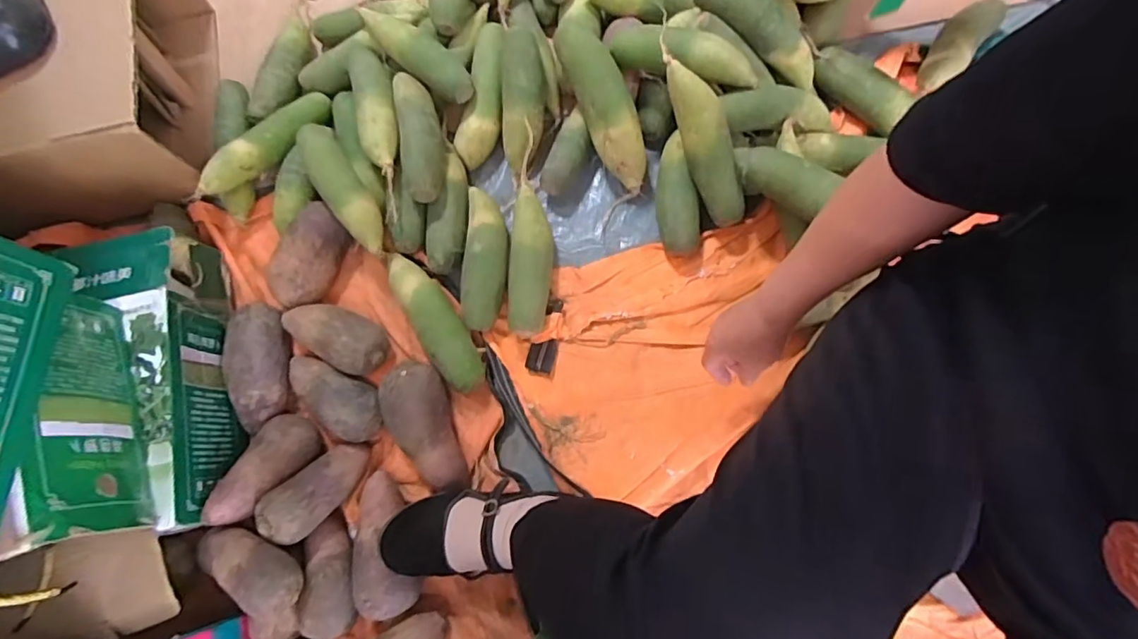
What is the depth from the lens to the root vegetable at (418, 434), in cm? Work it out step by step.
Opposite edges: (404, 360), (439, 492)
Real span parallel to the image plane ~ 16.8 cm
Apparent span = sqrt((439 - 404)**2 + (492 - 360)**2) = 137 px
Focal length ~ 550 px
Depth = focal length * real span / apparent span = 550 * 16.8 / 137 = 67.4 cm
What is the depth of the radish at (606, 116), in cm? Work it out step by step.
Opposite edges: (565, 14), (638, 193)
Real span parallel to the image plane ~ 25.3 cm
Apparent span = sqrt((638 - 565)**2 + (193 - 14)**2) = 193 px
Depth = focal length * real span / apparent span = 550 * 25.3 / 193 = 72.1 cm
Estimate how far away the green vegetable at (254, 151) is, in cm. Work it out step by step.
Opposite edges: (195, 193), (331, 102)
Real span parallel to the image plane ~ 23.6 cm
Apparent span = sqrt((331 - 195)**2 + (193 - 102)**2) = 164 px
Depth = focal length * real span / apparent span = 550 * 23.6 / 164 = 79.1 cm
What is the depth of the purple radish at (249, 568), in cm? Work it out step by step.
Opposite edges: (213, 529), (290, 609)
Real span parallel to the image plane ~ 12.1 cm
Apparent span = sqrt((290 - 213)**2 + (609 - 529)**2) = 111 px
Depth = focal length * real span / apparent span = 550 * 12.1 / 111 = 60.0 cm
